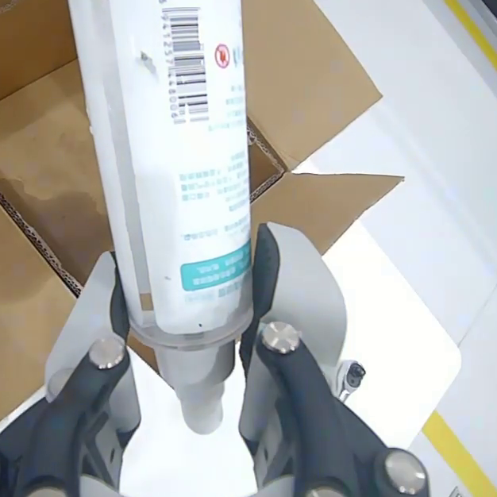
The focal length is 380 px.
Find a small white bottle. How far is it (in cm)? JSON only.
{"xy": [154, 3], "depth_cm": 7.6}
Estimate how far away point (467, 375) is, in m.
1.381
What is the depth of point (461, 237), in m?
1.499
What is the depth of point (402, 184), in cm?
145.4
